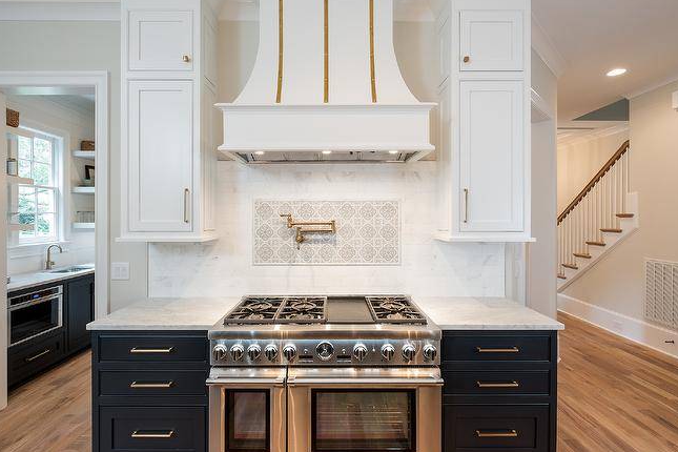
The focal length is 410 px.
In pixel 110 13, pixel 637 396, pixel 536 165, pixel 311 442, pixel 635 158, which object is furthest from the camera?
pixel 635 158

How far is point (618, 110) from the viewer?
5436 mm

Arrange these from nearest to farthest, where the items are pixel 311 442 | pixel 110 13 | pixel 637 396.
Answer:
pixel 311 442 < pixel 110 13 < pixel 637 396

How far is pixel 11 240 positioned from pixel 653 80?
6.69 meters

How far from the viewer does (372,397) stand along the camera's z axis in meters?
2.06

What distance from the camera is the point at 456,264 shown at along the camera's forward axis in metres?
2.76

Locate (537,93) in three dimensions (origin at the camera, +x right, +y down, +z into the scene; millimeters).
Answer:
(1642, -1103, 3384)

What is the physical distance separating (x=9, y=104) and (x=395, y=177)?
3732 mm

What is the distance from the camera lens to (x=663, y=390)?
3397 millimetres

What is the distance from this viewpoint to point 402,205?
8.96 feet

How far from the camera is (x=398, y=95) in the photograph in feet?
7.46

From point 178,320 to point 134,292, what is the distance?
0.72 m

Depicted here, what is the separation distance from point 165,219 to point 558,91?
4.42 meters

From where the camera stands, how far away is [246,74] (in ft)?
8.88

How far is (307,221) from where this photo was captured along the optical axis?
2.72 m

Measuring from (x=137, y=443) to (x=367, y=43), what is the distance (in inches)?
98.6

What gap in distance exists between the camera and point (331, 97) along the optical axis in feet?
7.50

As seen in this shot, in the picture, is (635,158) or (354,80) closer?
(354,80)

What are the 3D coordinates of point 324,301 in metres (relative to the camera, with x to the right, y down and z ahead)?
(-0.09, 0.46, 2.51)

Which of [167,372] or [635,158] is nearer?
[167,372]

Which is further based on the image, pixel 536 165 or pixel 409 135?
pixel 536 165

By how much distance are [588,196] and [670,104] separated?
1861mm

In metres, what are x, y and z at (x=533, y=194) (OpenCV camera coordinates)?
(1.90, -0.31, 4.03)
